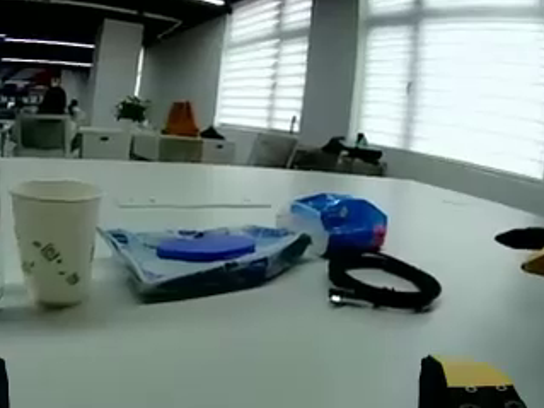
### I'd like the distance from the camera to pixel (210, 89).
a. 5.0 m
b. 8.6 m
c. 2.9 m
d. 1.7 m
a

### Estimate the camera's range to pixel (111, 77).
a. 3.1 m
b. 5.1 m
b

### What is the depth value of pixel (483, 57)?
a. 2.2 m
b. 5.2 m
c. 3.4 m
a

### Is pixel (254, 77) more than 8 m from where the picture was taken?
a. Yes
b. No
b

### Pixel (185, 26) — depth?
a. 3.5 m
b. 8.5 m
c. 5.5 m
c

### Given pixel (338, 23) and pixel (34, 393), return the one farther from the camera.
a. pixel (34, 393)
b. pixel (338, 23)
b

### Taking depth into account, what's the distance between pixel (185, 26) and pixel (111, 77)?
a. 0.5 m
b. 1.5 m
c. 0.3 m
d. 0.9 m
b

### Can you measure pixel (338, 23) to pixel (210, 89)?
a. 1.3 m
b. 2.4 m
b

